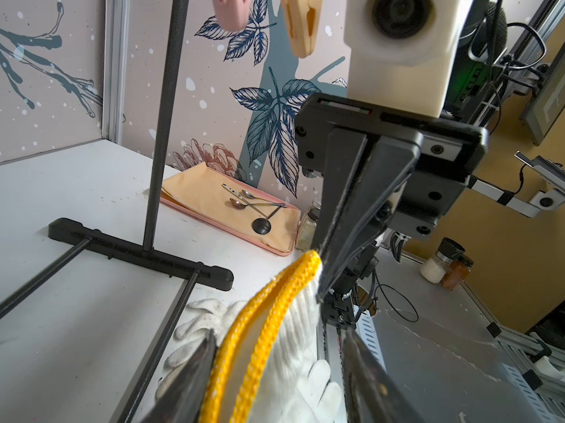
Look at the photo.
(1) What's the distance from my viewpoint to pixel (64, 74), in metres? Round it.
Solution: 0.61 m
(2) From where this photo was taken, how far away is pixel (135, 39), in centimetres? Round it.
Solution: 67 cm
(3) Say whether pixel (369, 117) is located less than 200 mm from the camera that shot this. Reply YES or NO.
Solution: YES
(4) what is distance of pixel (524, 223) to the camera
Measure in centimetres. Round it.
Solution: 79 cm
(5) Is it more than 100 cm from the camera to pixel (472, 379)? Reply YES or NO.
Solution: NO
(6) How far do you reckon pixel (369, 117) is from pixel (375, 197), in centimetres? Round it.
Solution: 5 cm
